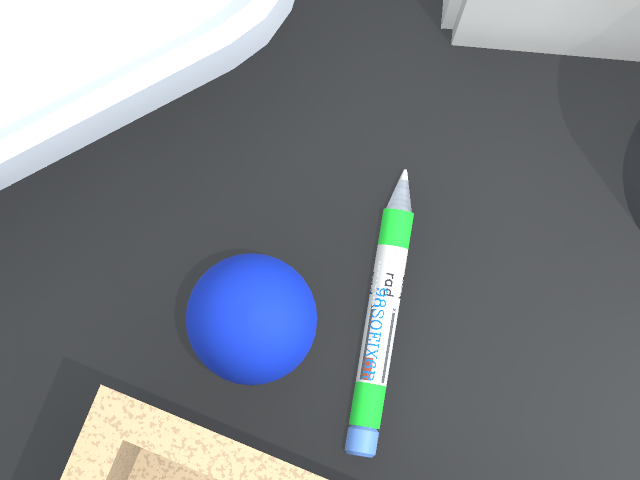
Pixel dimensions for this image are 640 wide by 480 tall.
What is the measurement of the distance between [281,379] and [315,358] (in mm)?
12

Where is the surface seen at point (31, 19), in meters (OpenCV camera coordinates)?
(-0.086, -0.066, 0.647)

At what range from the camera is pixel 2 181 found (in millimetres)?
634

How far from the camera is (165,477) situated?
2.070 ft

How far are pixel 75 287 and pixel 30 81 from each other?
6.3 centimetres

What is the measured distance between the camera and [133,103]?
2.043ft

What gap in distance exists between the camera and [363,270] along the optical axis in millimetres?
643

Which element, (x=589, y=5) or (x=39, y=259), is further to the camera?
(x=39, y=259)

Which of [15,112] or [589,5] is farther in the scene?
[15,112]

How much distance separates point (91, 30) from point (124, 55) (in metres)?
0.012

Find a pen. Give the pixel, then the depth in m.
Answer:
(380, 323), 0.633 m

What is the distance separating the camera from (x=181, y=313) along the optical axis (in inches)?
25.26

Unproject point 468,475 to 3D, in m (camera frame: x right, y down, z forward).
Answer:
(0.044, 0.069, 0.637)

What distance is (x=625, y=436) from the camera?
0.639 meters

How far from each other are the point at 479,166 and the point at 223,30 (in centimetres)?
9.0

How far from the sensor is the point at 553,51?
647 millimetres

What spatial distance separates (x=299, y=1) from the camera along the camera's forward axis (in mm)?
652
